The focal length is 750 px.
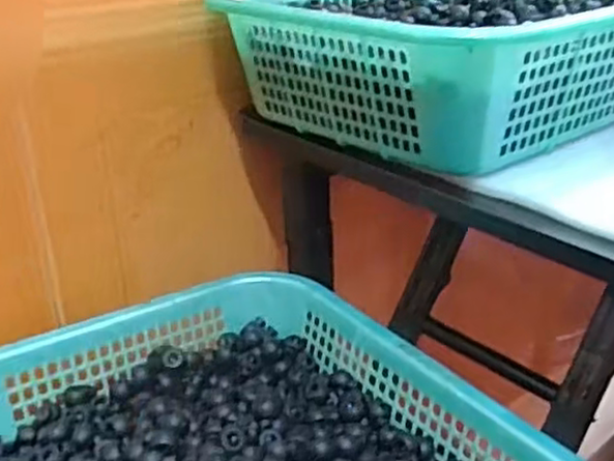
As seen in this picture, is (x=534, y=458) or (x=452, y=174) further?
(x=452, y=174)

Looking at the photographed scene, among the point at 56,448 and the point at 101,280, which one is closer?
the point at 56,448

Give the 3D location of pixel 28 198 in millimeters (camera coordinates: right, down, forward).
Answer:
(-203, -24, 576)

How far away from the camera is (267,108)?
0.60 meters

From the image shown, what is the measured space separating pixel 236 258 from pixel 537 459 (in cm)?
35.6

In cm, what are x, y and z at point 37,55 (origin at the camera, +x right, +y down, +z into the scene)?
(-18.7, -12.2, 54.8)

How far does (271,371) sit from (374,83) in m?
0.24

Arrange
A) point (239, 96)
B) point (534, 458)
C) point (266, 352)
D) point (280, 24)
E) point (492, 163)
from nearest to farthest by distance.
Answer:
point (534, 458) < point (492, 163) < point (280, 24) < point (266, 352) < point (239, 96)

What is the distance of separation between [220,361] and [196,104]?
0.21 meters

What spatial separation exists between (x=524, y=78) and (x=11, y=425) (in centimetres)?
41.1

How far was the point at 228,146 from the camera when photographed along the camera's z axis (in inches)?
26.21

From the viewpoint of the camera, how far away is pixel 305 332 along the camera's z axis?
60.6 centimetres

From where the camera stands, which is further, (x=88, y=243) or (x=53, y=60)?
(x=88, y=243)

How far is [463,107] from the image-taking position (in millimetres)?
459

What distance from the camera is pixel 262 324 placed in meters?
0.62

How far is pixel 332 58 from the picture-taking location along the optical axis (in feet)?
1.65

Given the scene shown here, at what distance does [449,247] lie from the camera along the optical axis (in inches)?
24.84

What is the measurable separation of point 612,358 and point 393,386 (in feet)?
0.51

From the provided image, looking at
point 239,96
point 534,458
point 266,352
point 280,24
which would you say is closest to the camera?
point 534,458

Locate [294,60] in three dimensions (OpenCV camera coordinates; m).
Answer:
(-0.008, -0.120, 0.534)

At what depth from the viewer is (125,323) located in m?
0.58

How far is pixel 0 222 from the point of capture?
56.9cm

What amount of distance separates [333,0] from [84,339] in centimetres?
34.5
